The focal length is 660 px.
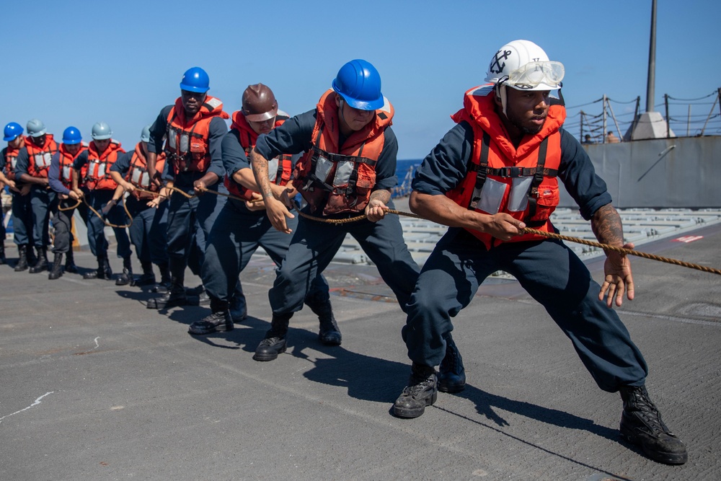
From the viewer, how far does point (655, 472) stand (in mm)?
2961

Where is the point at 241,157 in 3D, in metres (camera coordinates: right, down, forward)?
(-0.97, -0.68, 5.40)

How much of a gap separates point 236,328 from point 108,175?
432 centimetres

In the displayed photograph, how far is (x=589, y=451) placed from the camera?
10.5 ft

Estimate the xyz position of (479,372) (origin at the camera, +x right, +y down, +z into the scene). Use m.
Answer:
(0.82, 0.91, 4.55)

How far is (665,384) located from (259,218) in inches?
130

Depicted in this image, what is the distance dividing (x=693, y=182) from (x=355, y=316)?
16787 mm

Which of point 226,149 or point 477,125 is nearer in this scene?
point 477,125

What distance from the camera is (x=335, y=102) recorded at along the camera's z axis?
4473mm

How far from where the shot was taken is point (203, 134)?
642 centimetres

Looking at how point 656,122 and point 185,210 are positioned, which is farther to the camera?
point 656,122

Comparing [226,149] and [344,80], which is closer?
[344,80]

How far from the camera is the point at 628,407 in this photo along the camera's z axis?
331cm

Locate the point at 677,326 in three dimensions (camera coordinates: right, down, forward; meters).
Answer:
(2.67, 0.72, 5.58)

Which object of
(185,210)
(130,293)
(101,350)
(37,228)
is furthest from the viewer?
(37,228)

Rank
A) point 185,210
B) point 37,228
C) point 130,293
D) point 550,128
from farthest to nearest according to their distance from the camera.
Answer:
point 37,228 → point 130,293 → point 185,210 → point 550,128

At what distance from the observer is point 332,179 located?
4.46m

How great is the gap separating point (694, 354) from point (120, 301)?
5.95 metres

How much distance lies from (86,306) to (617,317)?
582cm

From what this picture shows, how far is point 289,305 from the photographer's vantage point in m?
4.73

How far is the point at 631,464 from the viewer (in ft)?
10.0

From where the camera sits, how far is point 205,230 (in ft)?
20.2

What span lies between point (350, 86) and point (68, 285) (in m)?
6.35
